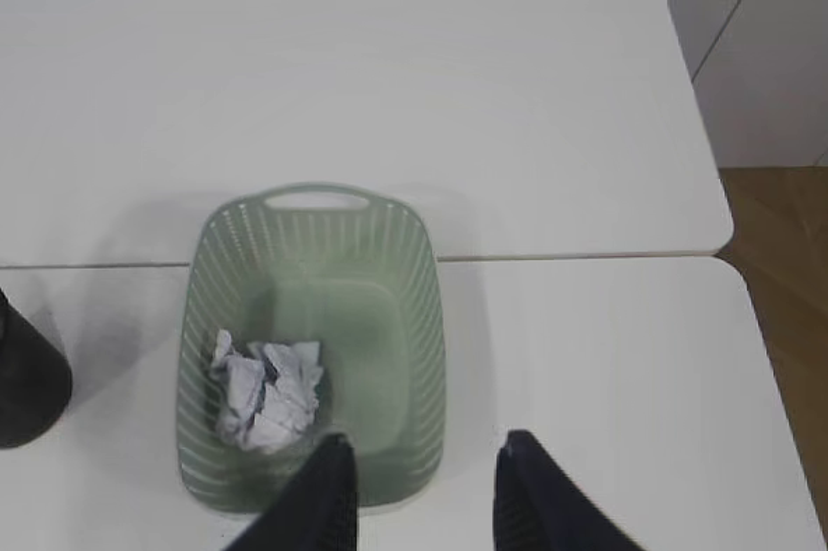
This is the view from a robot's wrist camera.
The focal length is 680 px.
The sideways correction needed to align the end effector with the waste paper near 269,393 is 9.1 cm to the left.
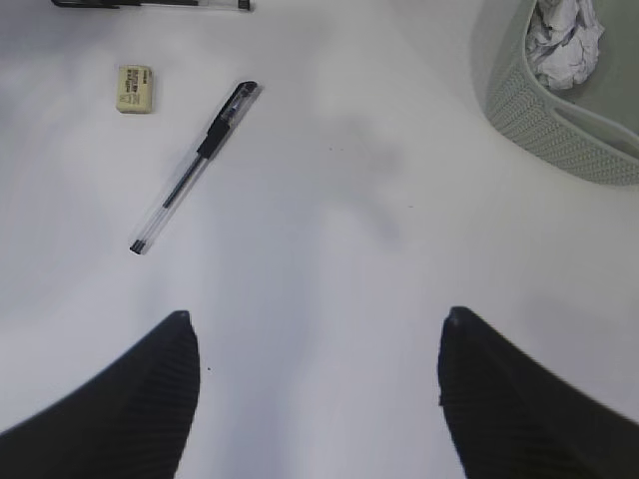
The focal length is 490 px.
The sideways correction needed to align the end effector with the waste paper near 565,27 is 17.6 cm to the right.
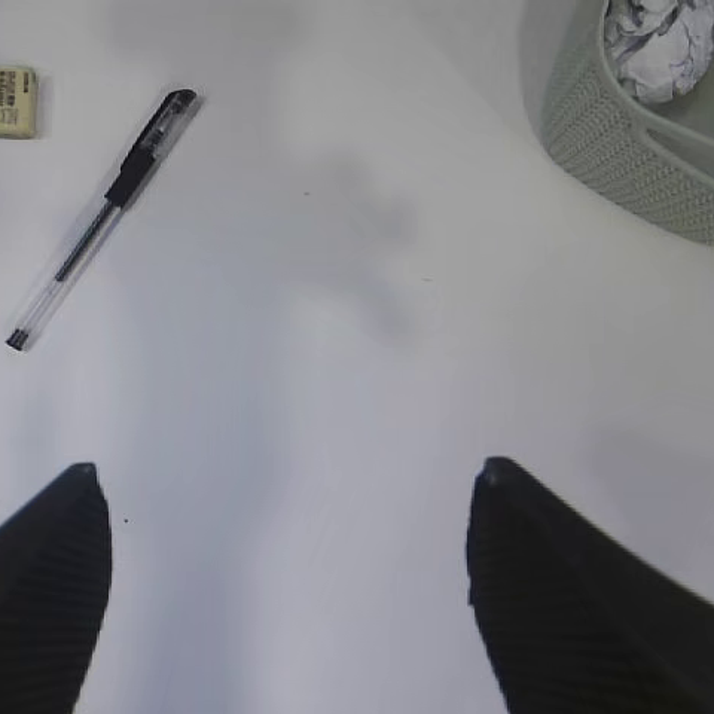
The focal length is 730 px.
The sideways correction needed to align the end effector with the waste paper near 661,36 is 17.7 cm to the right.
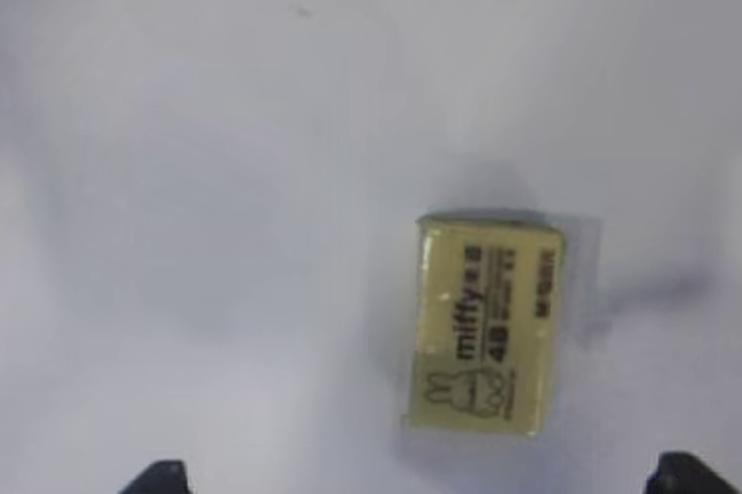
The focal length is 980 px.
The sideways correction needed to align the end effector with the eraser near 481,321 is 1.1 cm to the right.
